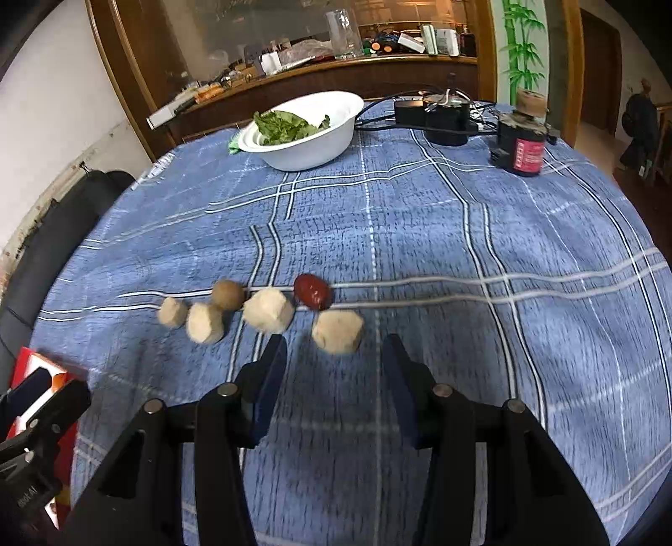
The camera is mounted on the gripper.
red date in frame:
Yes.
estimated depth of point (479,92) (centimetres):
41
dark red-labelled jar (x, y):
(525,143)
